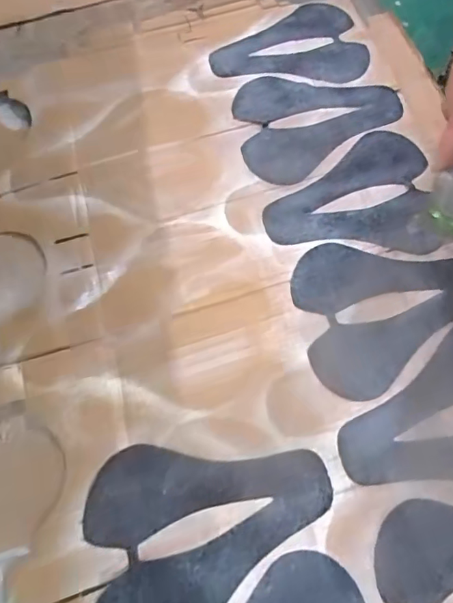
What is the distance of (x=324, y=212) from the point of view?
641 millimetres

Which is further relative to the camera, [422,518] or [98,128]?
[98,128]

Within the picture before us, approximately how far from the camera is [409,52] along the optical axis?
0.710 metres

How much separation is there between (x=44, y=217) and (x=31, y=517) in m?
0.356

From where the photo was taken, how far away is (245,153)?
67.7 centimetres

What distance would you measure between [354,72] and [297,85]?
9.4cm

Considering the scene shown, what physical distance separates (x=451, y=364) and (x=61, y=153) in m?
0.598

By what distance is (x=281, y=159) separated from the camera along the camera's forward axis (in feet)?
2.214

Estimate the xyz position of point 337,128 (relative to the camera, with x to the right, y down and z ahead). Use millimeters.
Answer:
(163, -254, 675)

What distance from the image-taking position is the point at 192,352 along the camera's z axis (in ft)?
2.043

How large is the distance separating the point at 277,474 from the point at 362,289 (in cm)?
23.2

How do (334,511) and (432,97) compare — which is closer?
(334,511)

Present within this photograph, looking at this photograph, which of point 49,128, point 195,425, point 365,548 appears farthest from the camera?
point 49,128

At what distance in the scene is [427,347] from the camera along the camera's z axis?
582 millimetres

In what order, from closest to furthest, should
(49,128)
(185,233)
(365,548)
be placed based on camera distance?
(365,548) → (185,233) → (49,128)

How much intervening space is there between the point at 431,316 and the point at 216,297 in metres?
0.268

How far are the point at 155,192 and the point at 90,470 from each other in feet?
1.120

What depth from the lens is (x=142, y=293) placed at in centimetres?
64.8

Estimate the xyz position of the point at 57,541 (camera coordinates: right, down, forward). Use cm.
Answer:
(-15.9, 23.1, 58.0)

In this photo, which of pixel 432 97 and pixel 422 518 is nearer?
pixel 422 518

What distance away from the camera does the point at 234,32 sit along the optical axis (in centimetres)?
78.4

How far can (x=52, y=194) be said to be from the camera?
71.6 cm

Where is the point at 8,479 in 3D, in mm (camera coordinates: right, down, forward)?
(-220, 179, 610)
